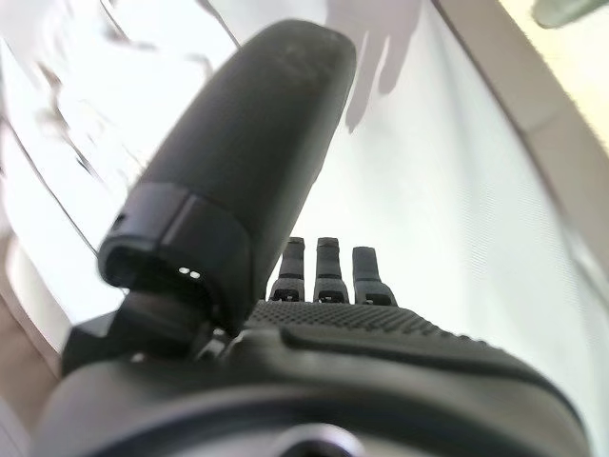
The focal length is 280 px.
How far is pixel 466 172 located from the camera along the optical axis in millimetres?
337

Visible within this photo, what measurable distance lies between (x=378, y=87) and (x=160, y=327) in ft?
1.209

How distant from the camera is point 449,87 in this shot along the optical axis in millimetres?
341

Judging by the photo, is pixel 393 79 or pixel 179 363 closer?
pixel 179 363

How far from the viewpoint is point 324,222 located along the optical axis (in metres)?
0.357

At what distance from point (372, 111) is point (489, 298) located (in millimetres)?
257

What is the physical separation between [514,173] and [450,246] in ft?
0.397

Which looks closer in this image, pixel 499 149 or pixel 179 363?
pixel 179 363

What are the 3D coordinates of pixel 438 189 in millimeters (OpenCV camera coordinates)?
(181, -43, 335)

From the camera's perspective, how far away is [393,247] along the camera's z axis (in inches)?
13.48

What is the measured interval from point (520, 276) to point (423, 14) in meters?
0.327

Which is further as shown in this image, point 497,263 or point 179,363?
point 497,263

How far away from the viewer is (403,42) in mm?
338

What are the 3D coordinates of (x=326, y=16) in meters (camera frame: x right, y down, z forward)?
(0.053, -0.246, 0.340)

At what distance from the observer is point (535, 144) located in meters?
0.372

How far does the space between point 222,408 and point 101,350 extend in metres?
0.024

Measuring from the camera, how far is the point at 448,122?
13.33 inches

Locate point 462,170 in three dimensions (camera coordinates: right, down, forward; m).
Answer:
(0.211, -0.065, 0.337)

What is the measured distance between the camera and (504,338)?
34.1 centimetres

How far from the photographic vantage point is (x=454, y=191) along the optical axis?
1.100 feet
